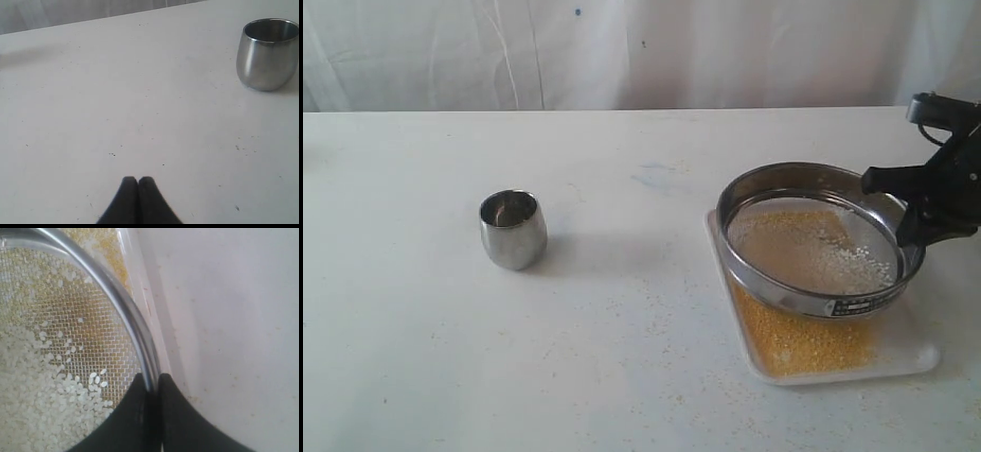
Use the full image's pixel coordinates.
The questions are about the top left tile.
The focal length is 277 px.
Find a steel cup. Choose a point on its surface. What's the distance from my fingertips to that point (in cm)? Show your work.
Where the fingertips would meet: at (137, 196), depth: about 12.0 cm
Steel cup: at (268, 53), depth: about 33.3 cm
Forward = object depth - fingertip depth = 33.3 - 12.0 = 21.3 cm
Right of the fingertips: about 15.8 cm
Down from the fingertips: about -11.5 cm
Distance = sqrt(forward^2 + right^2 + down^2) = sqrt(21.3^2 + 15.8^2 + (-11.5)^2) = 28.9 cm
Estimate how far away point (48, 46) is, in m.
0.607
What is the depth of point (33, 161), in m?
0.329
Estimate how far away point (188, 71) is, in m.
0.440
